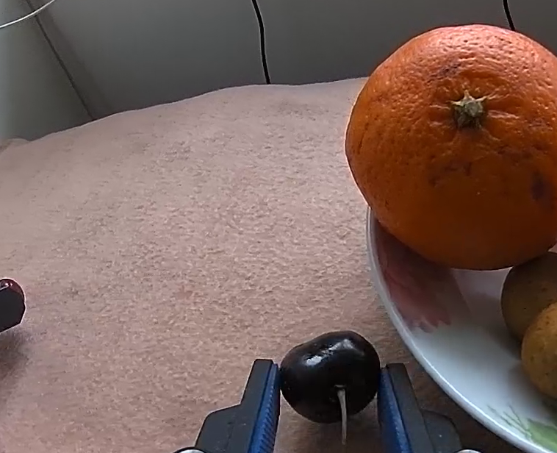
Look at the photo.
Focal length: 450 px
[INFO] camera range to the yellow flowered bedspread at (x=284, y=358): no yellow flowered bedspread visible
